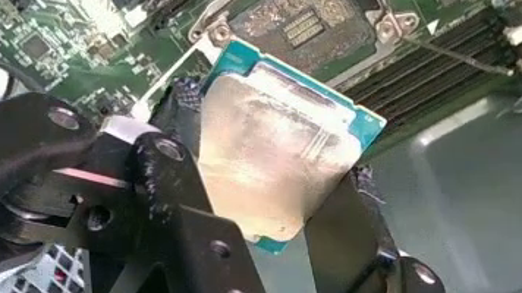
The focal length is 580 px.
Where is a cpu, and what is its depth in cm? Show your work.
Location: (277, 151)
Endpoints: (200, 113), (331, 187)
Size in the image = √((331 − 200)² + (187 − 113)²) = 150 px
Actual size ≈ 4.0 cm
Depth = focal length × actual size / size in the image = 580 × 4.0 / 150 = 15.5 cm
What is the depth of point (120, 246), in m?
0.11
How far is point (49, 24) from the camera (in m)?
0.30
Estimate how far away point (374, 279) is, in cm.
12.3
